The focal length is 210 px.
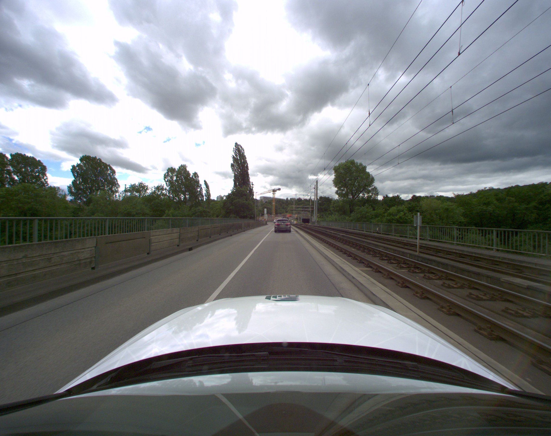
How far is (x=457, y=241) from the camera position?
1121 cm

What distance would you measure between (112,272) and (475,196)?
285 feet

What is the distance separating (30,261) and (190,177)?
7717 cm

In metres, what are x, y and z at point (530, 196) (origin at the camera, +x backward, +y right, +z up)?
(-57.89, 70.56, 5.56)

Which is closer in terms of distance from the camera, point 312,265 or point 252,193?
point 312,265

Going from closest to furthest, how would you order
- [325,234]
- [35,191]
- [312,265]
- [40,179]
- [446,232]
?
[312,265] < [446,232] < [325,234] < [35,191] < [40,179]

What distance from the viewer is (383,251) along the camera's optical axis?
890 centimetres

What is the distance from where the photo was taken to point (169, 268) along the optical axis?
6.08 meters

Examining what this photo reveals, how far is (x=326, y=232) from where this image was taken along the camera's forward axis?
20.2 m

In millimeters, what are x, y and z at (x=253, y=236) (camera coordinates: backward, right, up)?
(-16586, -2056, -1594)

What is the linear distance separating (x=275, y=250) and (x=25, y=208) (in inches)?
3391

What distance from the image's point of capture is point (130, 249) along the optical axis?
6.44 m

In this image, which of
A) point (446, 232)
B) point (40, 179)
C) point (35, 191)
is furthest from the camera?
point (40, 179)

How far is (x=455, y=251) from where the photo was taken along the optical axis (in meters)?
8.94

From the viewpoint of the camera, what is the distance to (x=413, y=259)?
7.82 metres

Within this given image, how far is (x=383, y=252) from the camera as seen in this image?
8881mm

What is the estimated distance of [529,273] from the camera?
6.04m

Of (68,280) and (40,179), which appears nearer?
(68,280)

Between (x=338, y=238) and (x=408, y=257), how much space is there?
7.37 meters

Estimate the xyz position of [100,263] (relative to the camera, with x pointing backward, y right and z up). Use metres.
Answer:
(-5.30, -4.61, -1.18)

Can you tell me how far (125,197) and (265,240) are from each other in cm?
7310

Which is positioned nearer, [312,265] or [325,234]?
[312,265]

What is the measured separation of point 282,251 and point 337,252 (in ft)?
8.00
